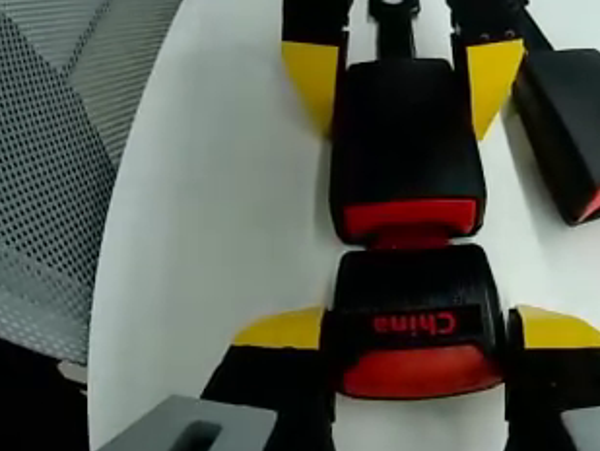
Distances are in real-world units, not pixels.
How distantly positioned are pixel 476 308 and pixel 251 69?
0.552 feet

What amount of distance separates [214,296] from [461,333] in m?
0.093

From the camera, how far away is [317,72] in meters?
0.138

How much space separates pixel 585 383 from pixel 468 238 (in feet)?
0.286

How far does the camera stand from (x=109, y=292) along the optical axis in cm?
16.9

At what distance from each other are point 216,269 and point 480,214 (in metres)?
0.102

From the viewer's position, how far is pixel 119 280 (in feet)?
0.559

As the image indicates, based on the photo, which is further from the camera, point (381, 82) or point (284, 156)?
point (284, 156)

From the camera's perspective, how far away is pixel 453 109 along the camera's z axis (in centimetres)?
13.6

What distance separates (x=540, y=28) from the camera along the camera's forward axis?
18.5 cm

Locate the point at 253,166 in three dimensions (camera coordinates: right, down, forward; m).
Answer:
(-0.021, -0.026, 0.182)

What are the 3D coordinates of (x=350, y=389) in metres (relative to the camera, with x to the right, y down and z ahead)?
(0.012, 0.048, 0.113)

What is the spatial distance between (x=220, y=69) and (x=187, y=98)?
2.6 centimetres

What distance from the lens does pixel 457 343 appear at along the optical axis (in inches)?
4.13

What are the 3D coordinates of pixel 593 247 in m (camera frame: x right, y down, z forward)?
(0.112, 0.014, 0.132)

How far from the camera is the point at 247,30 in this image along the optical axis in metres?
0.228

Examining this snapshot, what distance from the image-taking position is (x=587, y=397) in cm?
6.1

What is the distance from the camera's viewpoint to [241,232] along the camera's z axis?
0.169 meters

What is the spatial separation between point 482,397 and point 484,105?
10.7 centimetres

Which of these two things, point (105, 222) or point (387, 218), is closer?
point (387, 218)

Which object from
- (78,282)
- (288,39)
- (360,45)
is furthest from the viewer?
(360,45)

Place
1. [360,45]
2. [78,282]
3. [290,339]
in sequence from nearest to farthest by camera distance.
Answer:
[290,339], [78,282], [360,45]

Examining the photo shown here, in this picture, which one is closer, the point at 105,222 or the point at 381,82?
the point at 381,82
